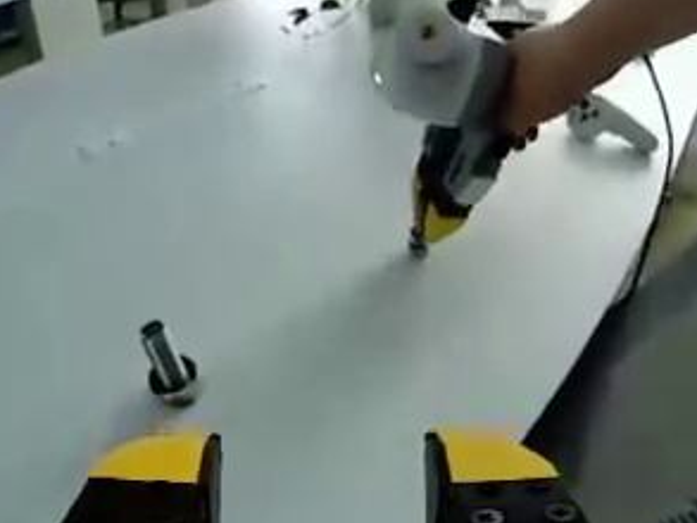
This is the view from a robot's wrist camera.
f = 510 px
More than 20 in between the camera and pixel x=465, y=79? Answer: No
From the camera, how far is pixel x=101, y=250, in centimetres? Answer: 45.0 cm
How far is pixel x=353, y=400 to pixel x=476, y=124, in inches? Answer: 7.9 in
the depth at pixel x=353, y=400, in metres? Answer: 0.336 m
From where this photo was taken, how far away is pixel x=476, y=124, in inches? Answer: 12.2 in
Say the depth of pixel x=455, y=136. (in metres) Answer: 0.361 m
